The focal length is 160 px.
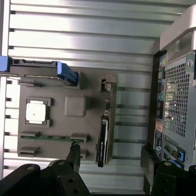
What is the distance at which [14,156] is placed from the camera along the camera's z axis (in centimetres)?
38.0

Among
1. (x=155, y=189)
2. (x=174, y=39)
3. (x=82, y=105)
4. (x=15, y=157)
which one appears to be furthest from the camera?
(x=15, y=157)

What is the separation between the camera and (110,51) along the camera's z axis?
368 millimetres

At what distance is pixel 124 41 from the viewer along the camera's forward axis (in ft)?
1.203

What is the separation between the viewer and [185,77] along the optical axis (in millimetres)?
234

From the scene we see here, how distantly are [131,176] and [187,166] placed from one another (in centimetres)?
19.1

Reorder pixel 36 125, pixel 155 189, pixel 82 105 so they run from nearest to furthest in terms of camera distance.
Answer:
pixel 155 189, pixel 82 105, pixel 36 125

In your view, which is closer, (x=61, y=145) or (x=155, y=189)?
(x=155, y=189)

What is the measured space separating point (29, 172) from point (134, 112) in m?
0.306

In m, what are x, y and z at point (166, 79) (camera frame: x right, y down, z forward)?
(0.133, -0.037, 0.309)

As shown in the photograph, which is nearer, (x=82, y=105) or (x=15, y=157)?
(x=82, y=105)

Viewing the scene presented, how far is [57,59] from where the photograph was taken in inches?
14.71

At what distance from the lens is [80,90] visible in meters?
0.365

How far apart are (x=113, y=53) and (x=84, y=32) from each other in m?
0.082

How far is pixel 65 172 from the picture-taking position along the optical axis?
0.090 metres

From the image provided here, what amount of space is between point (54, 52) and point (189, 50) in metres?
0.278

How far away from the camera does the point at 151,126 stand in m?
0.351

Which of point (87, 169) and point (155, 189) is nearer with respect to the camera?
point (155, 189)

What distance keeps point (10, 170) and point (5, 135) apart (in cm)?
8.3

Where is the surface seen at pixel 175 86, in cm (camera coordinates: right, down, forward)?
(13.1, -2.0, 26.8)

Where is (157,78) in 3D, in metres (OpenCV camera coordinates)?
(0.130, -0.042, 0.348)

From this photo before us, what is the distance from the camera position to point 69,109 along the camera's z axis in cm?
22.6

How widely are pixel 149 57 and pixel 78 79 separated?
0.172 m
